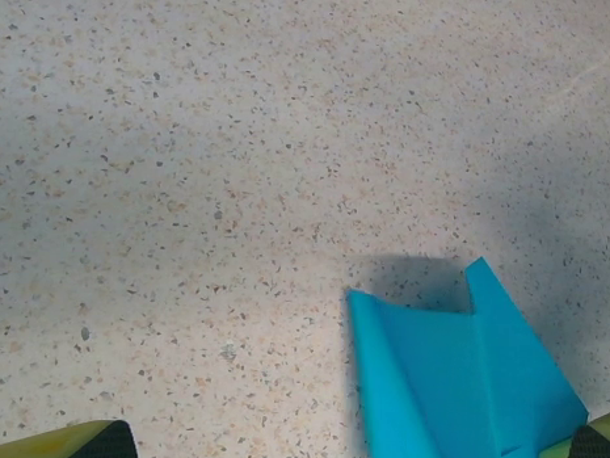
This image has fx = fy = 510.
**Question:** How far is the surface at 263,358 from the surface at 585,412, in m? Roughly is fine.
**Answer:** 0.19 m

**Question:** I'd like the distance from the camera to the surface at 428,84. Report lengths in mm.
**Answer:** 367 mm

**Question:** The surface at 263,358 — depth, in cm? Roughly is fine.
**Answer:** 25 cm

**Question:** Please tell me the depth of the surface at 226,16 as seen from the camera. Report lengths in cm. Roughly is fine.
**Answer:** 32 cm

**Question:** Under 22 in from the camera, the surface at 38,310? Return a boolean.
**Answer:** true

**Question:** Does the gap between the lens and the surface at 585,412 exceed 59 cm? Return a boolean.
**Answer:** false

